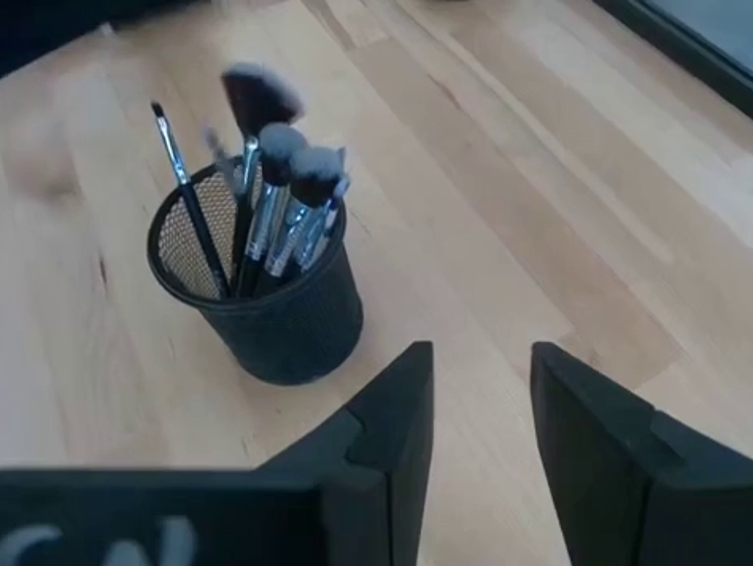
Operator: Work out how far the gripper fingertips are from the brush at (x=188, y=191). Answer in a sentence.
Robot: Distance is 0.206 meters.
